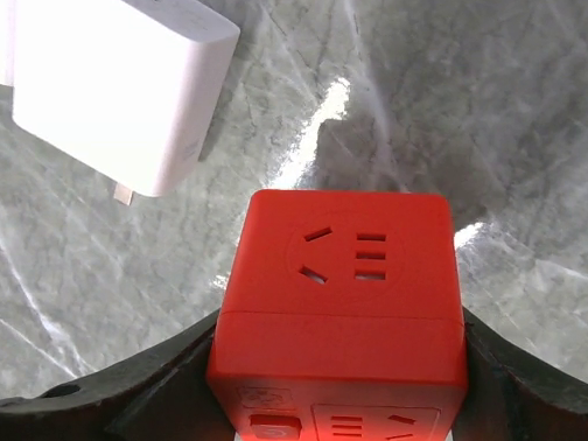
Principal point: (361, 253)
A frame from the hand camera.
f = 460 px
Operator: Estimate the position of the white adapter with respect to the gripper's fingertips: three numbers x, y, z in centimetres, camera axes x right, y down, z forward.
Robot: [-6.4, -6.8, -1.9]
Operator: In centimetres, what are the coordinates of the red cube socket in a camera-aligned frame (x right, y down, z forward) whose origin is the gripper's fingertip point?
Robot: [0.0, -0.4, -4.1]
